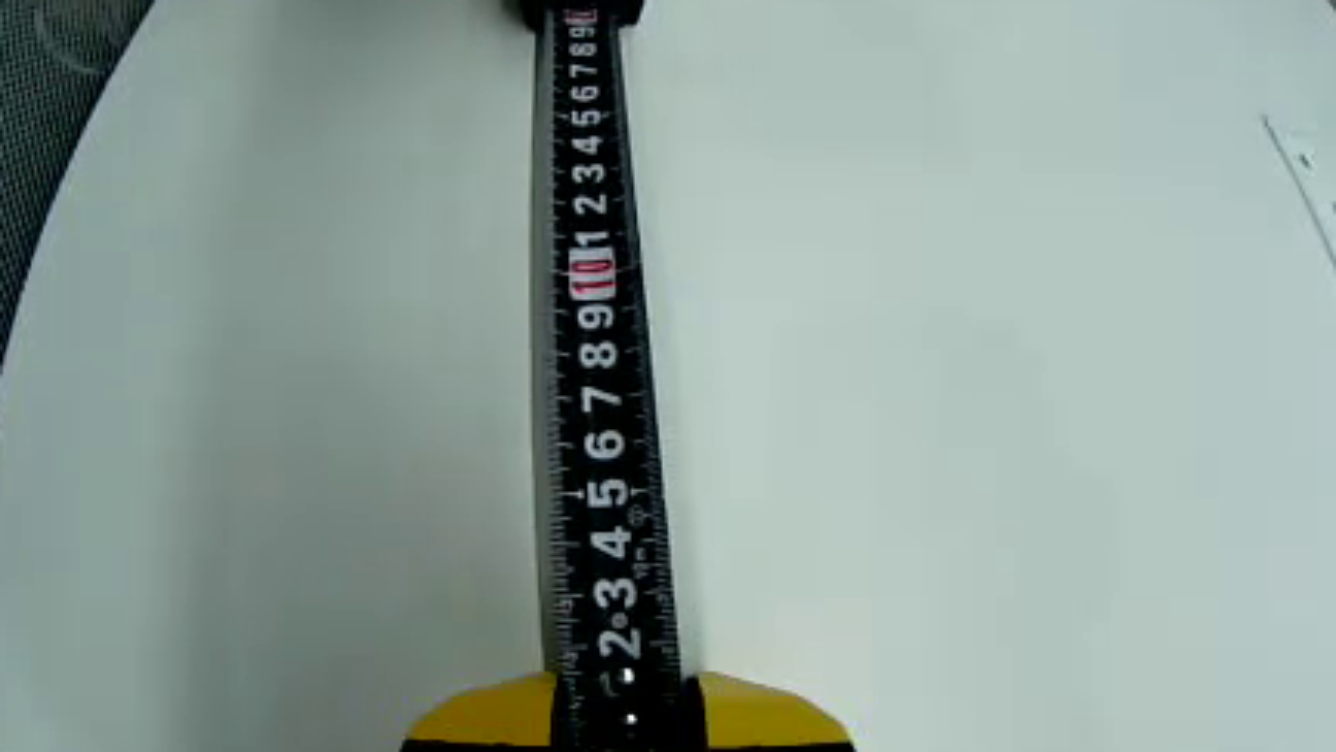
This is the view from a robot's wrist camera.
Estimate how far from the lens the tape measure is. Use cm.
Approx. 12.7cm.
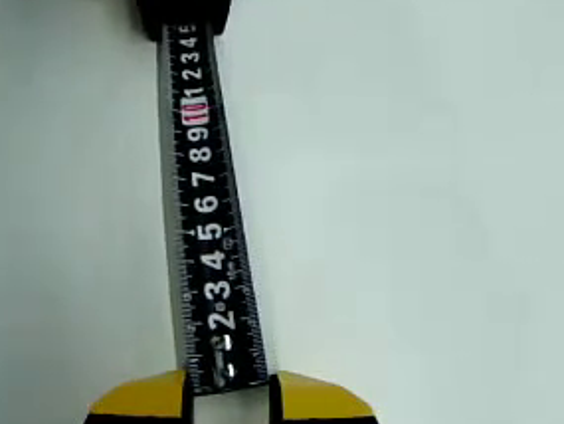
Estimate how far from the lens the tape measure is. Use cm.
Approx. 13.3cm.
